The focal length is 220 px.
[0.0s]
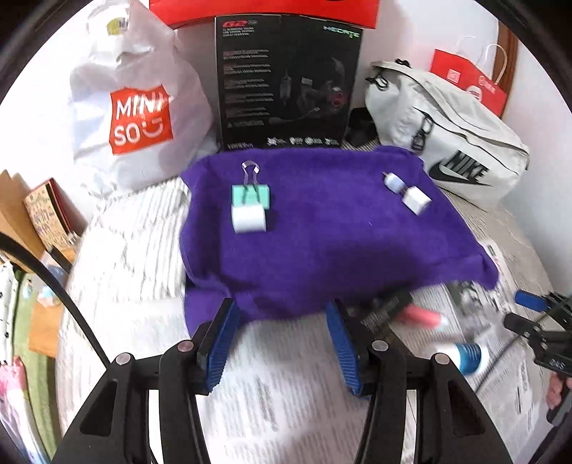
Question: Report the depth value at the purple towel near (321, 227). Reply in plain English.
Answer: Relative to the camera, the purple towel near (321, 227) sits at a depth of 0.237 metres.

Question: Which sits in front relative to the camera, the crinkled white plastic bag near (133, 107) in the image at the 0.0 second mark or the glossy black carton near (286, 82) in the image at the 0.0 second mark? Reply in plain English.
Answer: Looking at the crinkled white plastic bag near (133, 107) in the image at the 0.0 second mark and the glossy black carton near (286, 82) in the image at the 0.0 second mark, the camera sits closer to the crinkled white plastic bag.

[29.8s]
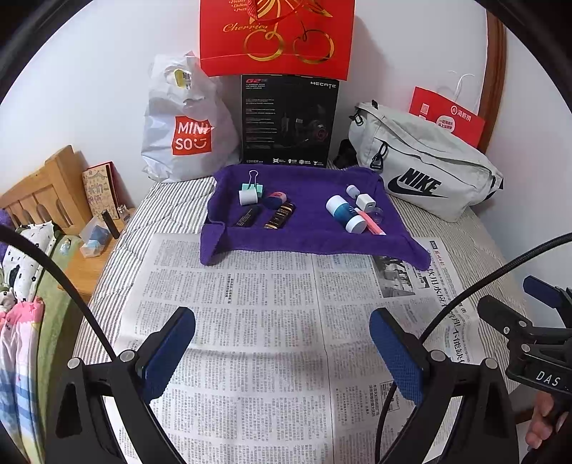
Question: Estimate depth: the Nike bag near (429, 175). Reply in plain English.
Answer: Seen from the camera, the Nike bag near (429, 175) lies at a depth of 0.376 metres.

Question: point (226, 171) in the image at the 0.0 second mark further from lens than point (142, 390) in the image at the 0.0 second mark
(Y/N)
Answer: Y.

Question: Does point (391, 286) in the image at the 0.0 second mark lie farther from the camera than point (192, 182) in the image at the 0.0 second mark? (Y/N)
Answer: N.

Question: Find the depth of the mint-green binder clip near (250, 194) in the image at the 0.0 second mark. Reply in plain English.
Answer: The range from the camera to the mint-green binder clip near (250, 194) in the image at the 0.0 second mark is 0.244 metres.

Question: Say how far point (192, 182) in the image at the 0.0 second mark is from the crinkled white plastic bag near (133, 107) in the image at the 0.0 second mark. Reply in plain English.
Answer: Measured point to point, point (192, 182) in the image at the 0.0 second mark and the crinkled white plastic bag near (133, 107) in the image at the 0.0 second mark are 0.127 metres apart.

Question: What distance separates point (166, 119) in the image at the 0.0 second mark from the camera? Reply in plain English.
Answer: Point (166, 119) in the image at the 0.0 second mark lies at roughly 0.196 metres from the camera.

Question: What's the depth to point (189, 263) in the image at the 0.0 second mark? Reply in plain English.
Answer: The camera is separated from point (189, 263) in the image at the 0.0 second mark by 0.165 metres.

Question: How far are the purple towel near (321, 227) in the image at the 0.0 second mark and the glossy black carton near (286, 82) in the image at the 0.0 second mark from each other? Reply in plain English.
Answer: A string stretched from the purple towel near (321, 227) in the image at the 0.0 second mark to the glossy black carton near (286, 82) in the image at the 0.0 second mark would measure 0.219 metres.

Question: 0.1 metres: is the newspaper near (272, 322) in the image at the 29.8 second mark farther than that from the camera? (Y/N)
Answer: Y.

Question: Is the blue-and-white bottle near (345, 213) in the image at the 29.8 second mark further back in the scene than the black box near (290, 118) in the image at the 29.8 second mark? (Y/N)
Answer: N.

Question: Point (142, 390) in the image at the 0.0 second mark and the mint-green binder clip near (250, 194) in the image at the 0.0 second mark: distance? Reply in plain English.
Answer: The mint-green binder clip near (250, 194) in the image at the 0.0 second mark lies at a distance from point (142, 390) in the image at the 0.0 second mark of about 0.220 metres.

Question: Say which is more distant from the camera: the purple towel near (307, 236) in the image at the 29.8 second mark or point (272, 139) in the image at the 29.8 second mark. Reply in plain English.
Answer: As for the purple towel near (307, 236) in the image at the 29.8 second mark and point (272, 139) in the image at the 29.8 second mark, the farther away is point (272, 139) in the image at the 29.8 second mark.

